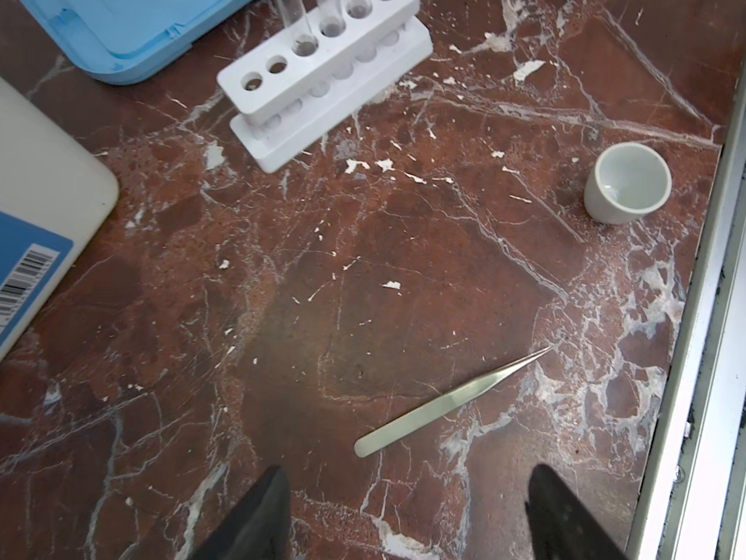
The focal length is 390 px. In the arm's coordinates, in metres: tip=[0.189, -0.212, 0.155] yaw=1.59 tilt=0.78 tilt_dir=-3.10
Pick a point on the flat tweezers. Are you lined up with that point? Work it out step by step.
Flat tweezers: at (449, 403)
Going straight down, the gripper lands at: (412, 436)
Gap right in the picture ≈ 0.022 m
Gap up in the picture ≈ 0.018 m
Picture right, in the arm's axes = (cos(yaw), sin(yaw)) = (cos(1.59), sin(1.59)) = (-0.019, 1.000)
Picture up, in the arm's axes = (-sin(yaw), cos(yaw)) = (-1.000, -0.019)
Move = gap right · picture right + gap up · picture up = 0.022 · (-0.019, 1.000) + 0.018 · (-1.000, -0.019) = (-0.018, 0.022) m
Target = tip + move = (0.189, -0.212) + (-0.018, 0.022) = (0.171, -0.190) m
Length of the move = √((-0.018)² + 0.022²) = 0.028 m
Lined up (within 0.02 m)? 0.028 ≥ 0.02, so no
